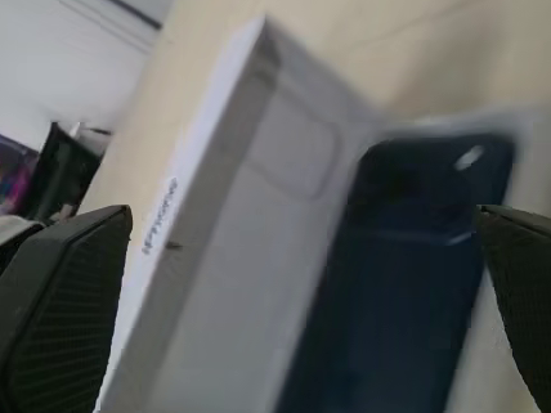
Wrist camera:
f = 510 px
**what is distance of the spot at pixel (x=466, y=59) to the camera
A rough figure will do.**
about 210 mm

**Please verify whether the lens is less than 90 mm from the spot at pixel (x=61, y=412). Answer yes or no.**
yes

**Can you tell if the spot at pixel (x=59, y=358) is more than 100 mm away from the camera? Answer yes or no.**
no

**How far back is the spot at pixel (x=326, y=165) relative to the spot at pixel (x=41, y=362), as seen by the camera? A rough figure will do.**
about 174 mm

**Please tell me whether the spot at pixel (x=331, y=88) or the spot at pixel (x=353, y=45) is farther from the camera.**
the spot at pixel (x=353, y=45)

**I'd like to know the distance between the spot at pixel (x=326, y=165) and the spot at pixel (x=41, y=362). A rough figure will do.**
about 185 mm

